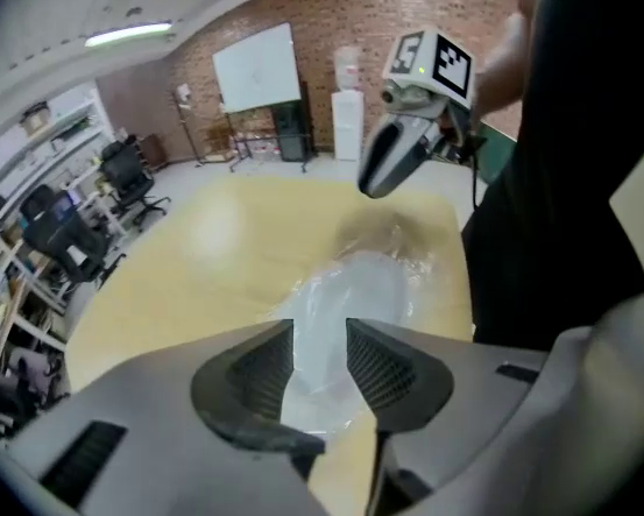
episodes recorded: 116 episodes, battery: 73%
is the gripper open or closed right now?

it's open

What depth does the camera see the spot seen at (363, 292) at, in mm?

184

Tell me how far into the scene pixel (386, 119) sits, measured from the camera. I need it in mm.

172

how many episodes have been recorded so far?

116 episodes have been recorded so far.

Seen from the camera, which is farther off, pixel (207, 326) or pixel (192, 185)?

pixel (192, 185)

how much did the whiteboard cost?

can't tell from the photo

From the camera, how far is pixel (437, 317), in mm?

160

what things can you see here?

there's a table with clear plastic on it, a second hand-held device with black and white markers, a person in dark clothes, a whiteboard, office chairs, shelves and a brick wall.

